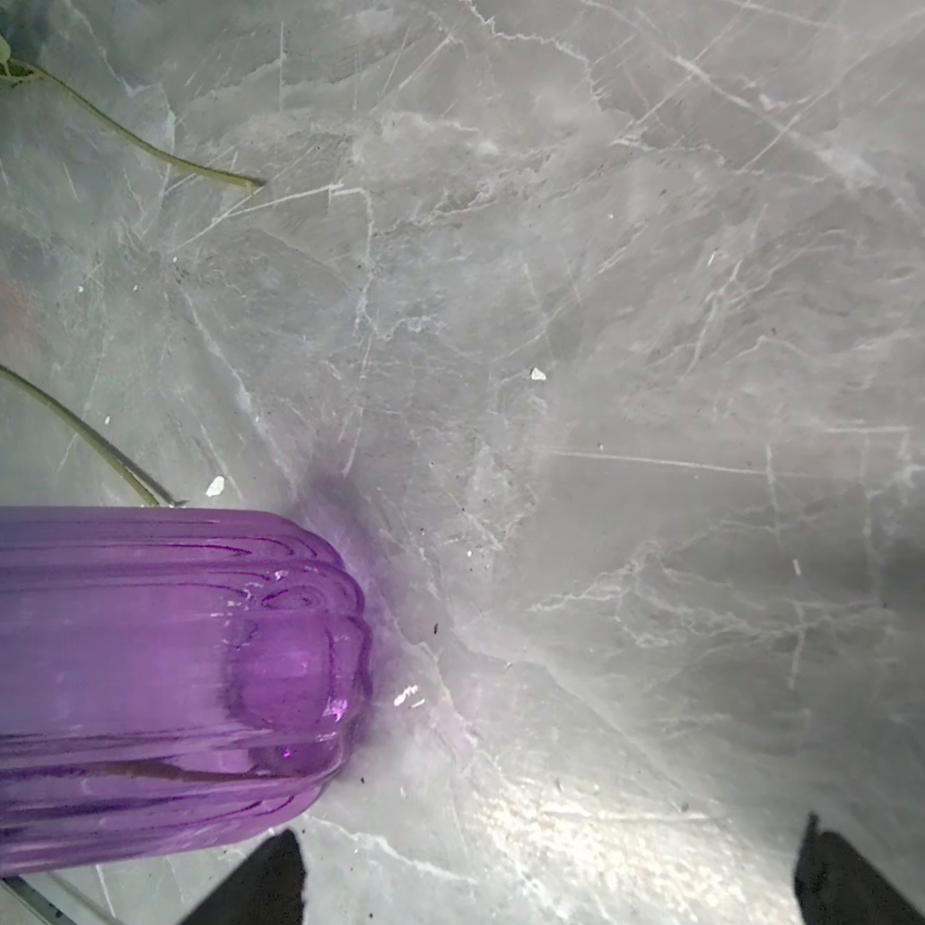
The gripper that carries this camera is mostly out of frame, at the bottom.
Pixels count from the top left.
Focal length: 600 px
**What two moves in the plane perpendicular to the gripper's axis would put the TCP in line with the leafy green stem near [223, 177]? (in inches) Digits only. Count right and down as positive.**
(-6.5, -3.9)

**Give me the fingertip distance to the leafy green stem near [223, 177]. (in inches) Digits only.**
13.8

